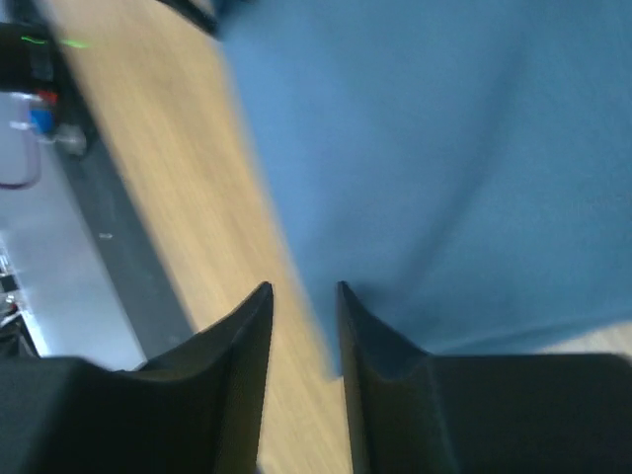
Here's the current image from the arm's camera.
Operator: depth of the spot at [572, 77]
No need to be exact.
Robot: 5 inches.
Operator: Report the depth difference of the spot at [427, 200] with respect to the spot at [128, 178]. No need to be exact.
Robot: -7 inches.
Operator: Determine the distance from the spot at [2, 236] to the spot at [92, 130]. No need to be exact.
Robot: 18 inches.
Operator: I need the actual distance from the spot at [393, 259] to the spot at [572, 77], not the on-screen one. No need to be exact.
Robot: 4 inches.
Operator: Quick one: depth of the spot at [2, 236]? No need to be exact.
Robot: 26 inches.
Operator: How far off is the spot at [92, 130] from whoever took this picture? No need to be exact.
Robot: 14 inches.
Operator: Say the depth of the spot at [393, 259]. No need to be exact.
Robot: 8 inches.
